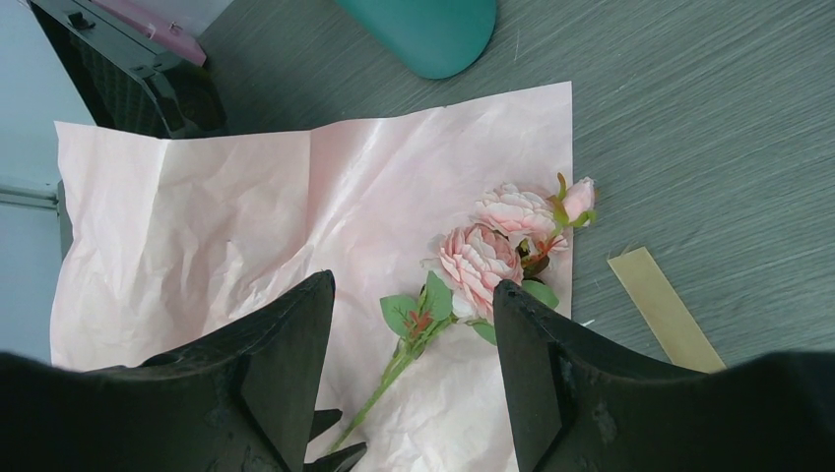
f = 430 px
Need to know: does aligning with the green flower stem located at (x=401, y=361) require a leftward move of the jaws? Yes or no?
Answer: yes
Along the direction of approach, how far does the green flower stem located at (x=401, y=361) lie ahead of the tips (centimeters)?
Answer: 6.9 cm
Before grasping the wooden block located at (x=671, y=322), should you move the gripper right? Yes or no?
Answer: yes
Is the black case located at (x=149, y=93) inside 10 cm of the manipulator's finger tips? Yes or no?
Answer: no
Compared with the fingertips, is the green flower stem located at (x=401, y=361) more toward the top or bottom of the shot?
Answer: bottom
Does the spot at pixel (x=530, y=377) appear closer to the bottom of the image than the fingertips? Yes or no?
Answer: yes
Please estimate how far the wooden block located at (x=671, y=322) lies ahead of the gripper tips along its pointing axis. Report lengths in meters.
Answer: 0.054 m
